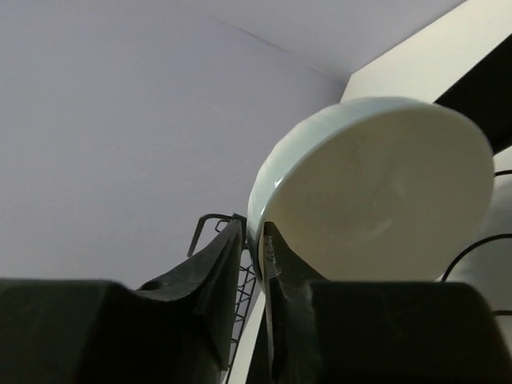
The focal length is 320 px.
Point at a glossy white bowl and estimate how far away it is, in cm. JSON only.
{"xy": [376, 190], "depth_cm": 17.5}
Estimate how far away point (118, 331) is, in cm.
3.5
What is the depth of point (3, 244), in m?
0.589
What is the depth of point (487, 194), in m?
0.147
